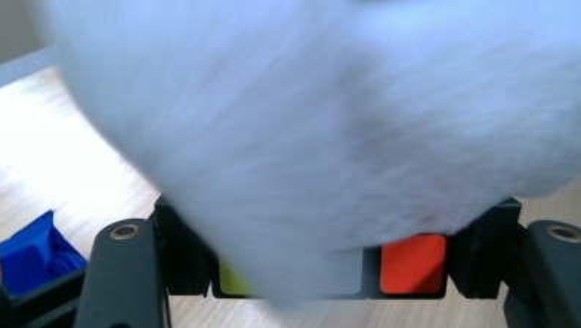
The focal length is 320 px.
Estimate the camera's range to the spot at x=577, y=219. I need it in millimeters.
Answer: Around 203 millimeters
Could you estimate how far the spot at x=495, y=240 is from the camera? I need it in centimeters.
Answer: Around 7.3 centimeters
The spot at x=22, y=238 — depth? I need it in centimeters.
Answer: Around 16.9 centimeters
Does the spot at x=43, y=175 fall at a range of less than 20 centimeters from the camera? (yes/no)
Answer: No
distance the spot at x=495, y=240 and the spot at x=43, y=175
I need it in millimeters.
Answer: Around 314 millimeters
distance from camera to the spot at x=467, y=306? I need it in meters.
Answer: Around 0.167 meters
